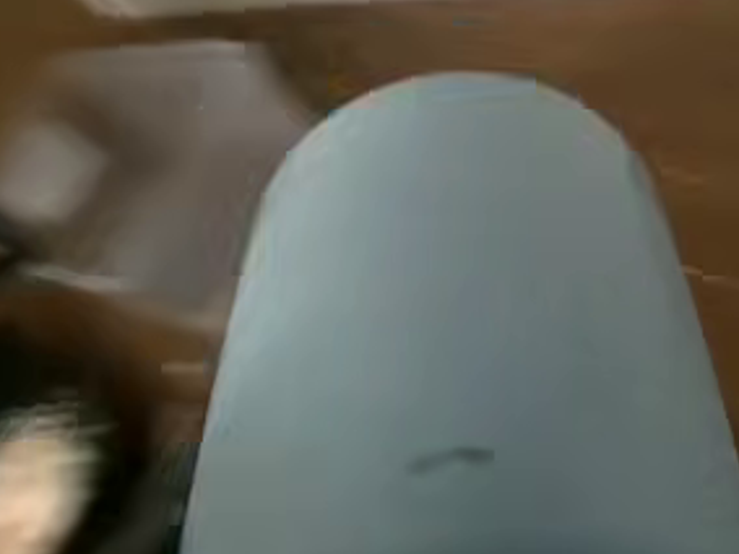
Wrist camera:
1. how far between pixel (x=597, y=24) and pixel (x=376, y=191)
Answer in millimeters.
The distance is about 484 mm.
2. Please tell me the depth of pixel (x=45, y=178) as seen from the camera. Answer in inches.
30.4 in or so.
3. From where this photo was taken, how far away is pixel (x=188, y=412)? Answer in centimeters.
I'd say 59.3 cm.
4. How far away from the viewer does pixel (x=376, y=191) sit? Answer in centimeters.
Approximately 9.9 cm.
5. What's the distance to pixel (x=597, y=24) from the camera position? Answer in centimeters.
That's 53.3 cm.
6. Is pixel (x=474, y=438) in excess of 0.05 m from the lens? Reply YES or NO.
YES
